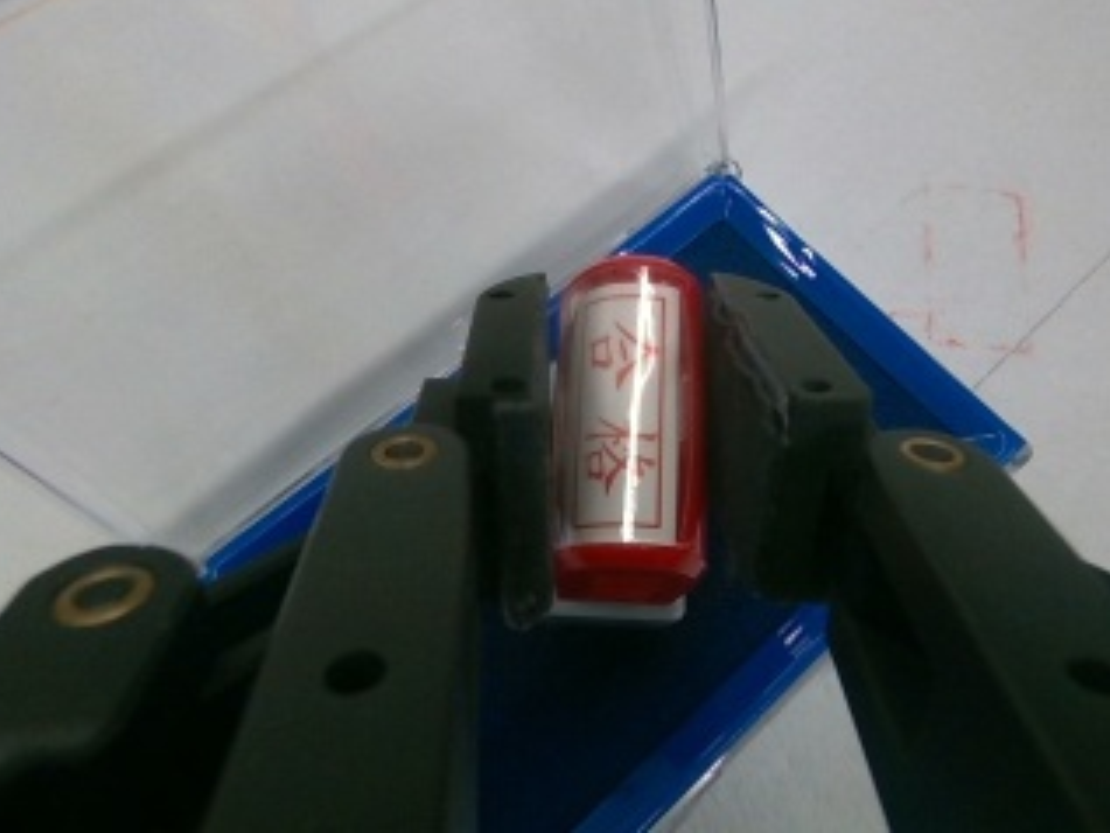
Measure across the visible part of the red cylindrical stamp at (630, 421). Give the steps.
Physical size ≈ 5.1 cm
Endpoints: (627, 617), (633, 256)
Size in pixels = sqrt((633 - 627)^2 + (617 - 256)^2) = 361 px
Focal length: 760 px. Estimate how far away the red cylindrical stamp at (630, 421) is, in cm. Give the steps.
Depth = focal length * physical size / size in pixels = 760 * 5.1 / 361 = 10.7 cm
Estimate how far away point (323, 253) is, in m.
0.173
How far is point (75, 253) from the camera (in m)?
0.171
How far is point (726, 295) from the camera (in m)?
0.106
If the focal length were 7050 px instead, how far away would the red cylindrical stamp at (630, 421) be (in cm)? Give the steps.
Depth = focal length * physical size / size in pixels = 7050 * 5.1 / 361 = 99.6 cm
